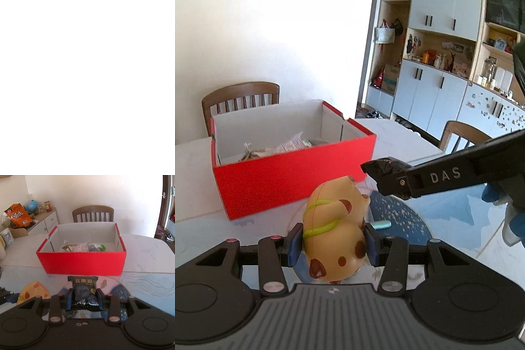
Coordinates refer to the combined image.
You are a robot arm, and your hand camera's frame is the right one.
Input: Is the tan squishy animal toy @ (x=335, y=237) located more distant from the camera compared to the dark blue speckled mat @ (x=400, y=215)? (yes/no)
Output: no
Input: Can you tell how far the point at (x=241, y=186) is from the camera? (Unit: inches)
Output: Roughly 10.0 inches from the viewpoint.
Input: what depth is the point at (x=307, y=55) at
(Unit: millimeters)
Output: Approximately 1033 millimeters.
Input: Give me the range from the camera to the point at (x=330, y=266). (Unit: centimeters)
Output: Approximately 10.8 centimeters.
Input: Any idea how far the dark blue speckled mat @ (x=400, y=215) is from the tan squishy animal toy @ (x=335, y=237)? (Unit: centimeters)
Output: About 26.4 centimeters.
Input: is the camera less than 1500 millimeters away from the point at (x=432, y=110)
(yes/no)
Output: no
